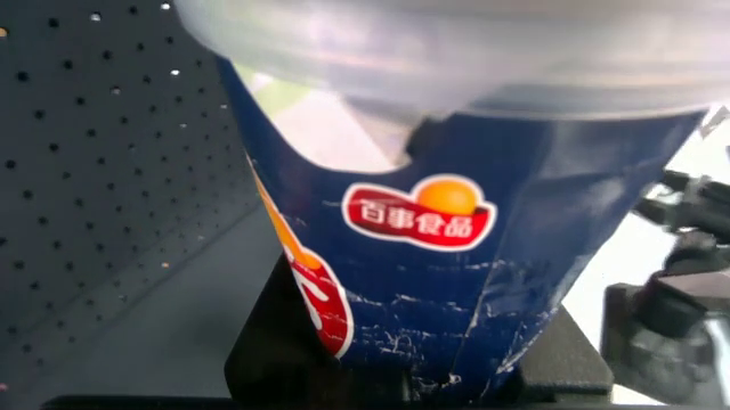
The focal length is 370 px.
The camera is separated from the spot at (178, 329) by 343 mm.
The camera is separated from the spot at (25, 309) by 262 mm.
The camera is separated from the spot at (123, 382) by 302 mm.
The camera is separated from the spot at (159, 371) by 312 mm.
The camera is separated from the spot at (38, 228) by 245 mm.
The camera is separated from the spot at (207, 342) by 339 mm.
